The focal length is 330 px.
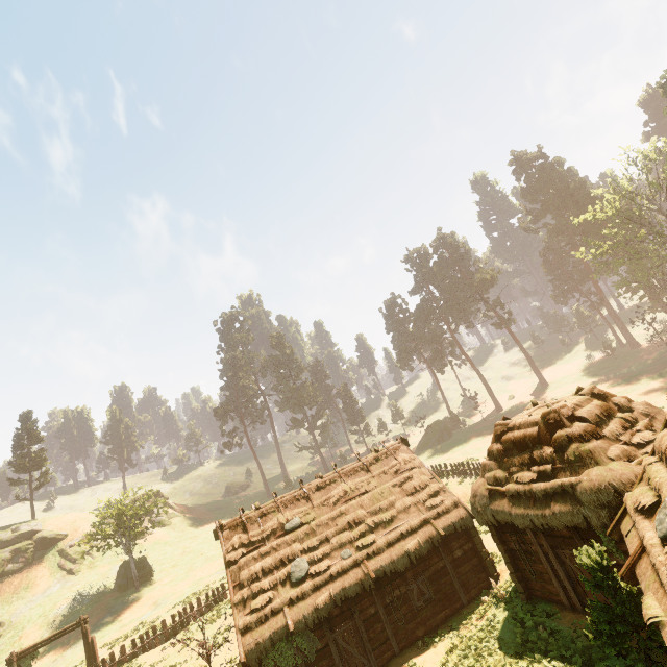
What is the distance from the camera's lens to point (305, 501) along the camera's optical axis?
19453mm

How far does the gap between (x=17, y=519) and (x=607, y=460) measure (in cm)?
11244

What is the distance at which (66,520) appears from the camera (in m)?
47.6

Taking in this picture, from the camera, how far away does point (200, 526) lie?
5341 cm

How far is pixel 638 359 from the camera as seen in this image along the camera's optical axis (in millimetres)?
53000

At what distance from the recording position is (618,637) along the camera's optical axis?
26.7 feet

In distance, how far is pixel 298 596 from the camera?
15180mm

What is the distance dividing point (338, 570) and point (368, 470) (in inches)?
237

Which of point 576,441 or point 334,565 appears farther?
point 334,565

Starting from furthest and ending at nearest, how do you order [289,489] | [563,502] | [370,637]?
[289,489]
[370,637]
[563,502]

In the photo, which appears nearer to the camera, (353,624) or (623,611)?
(623,611)

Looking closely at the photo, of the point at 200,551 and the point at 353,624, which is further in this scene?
the point at 200,551

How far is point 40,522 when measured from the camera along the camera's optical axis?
46312 millimetres

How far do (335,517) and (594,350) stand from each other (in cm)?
7266

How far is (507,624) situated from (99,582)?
154 ft

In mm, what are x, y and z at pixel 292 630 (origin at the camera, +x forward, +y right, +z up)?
(13898, -1716, -12357)

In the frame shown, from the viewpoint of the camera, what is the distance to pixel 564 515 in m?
10.8

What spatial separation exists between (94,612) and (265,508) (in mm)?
30533

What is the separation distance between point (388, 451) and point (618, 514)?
13.5m

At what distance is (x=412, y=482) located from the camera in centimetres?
1970

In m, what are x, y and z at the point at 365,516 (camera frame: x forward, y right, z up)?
(18.11, 1.73, -9.93)

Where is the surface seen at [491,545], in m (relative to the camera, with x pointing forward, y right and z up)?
(20.72, 9.81, -13.18)

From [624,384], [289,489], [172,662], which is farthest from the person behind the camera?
[289,489]
